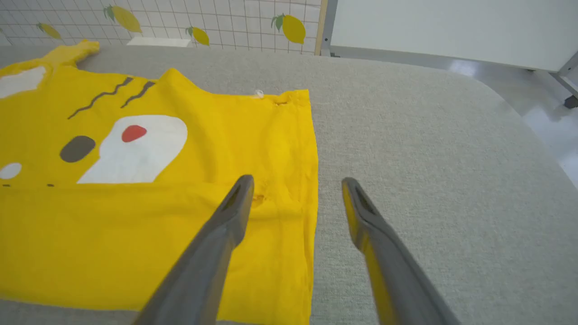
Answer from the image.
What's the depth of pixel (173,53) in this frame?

approx. 332mm

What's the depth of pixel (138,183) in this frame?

approx. 178mm

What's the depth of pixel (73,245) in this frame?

approx. 151mm

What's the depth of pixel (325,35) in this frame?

approx. 886mm

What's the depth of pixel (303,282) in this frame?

approx. 142mm

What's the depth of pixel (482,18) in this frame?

approx. 836mm

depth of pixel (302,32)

approx. 762mm

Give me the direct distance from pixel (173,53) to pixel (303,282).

approx. 357mm

